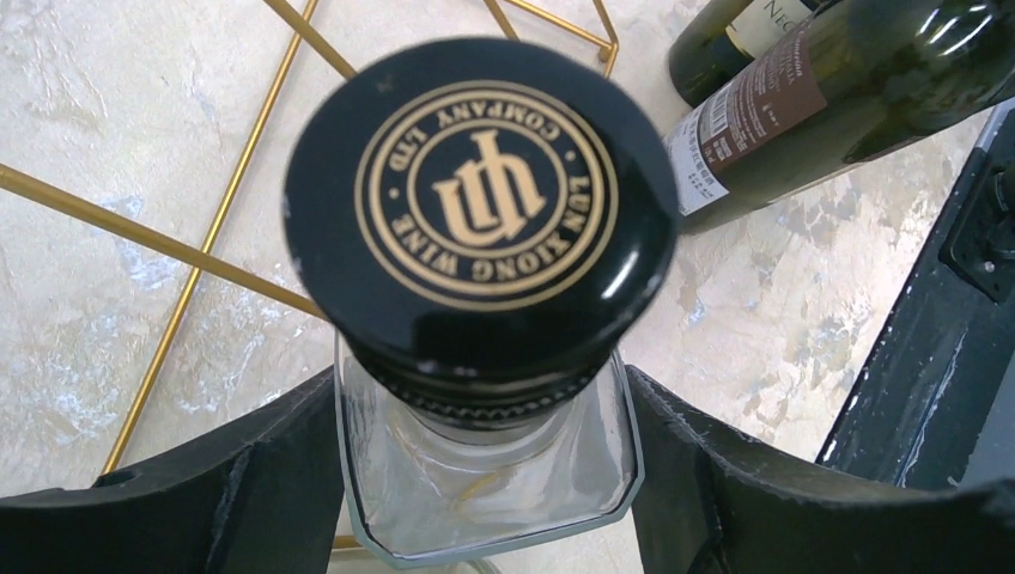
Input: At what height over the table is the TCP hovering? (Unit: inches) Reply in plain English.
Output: The tips are 7 inches up.
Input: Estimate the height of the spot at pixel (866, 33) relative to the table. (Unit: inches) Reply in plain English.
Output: It's 7 inches up.
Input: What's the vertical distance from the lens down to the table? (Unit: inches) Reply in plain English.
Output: The camera is at 13 inches.
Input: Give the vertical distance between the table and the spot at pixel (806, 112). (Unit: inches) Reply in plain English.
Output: Its height is 6 inches.
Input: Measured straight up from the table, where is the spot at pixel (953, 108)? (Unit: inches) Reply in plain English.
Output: Its height is 7 inches.
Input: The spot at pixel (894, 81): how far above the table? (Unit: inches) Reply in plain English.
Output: Its height is 7 inches.
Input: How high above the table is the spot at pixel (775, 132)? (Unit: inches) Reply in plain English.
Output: It's 5 inches up.
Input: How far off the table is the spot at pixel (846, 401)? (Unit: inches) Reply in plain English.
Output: It's 0 inches up.
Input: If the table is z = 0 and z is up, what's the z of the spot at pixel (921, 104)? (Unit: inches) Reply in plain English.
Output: Its height is 7 inches.
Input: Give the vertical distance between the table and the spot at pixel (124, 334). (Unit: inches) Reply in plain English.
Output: Its height is 0 inches.
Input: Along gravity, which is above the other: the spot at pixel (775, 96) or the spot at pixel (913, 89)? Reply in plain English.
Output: It's the spot at pixel (913, 89).
